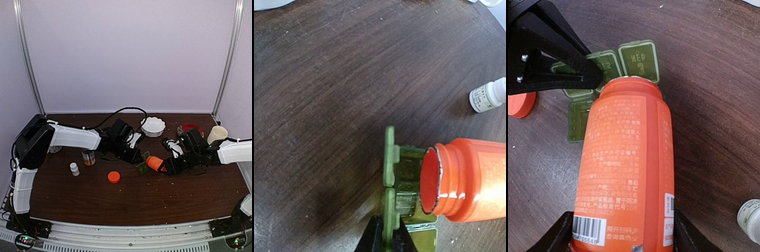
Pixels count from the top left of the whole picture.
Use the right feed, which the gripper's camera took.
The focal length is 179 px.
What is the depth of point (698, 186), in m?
0.135
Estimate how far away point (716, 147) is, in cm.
13.7
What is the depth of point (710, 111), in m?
0.144
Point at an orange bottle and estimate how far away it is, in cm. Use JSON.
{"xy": [627, 157], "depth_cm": 7.6}
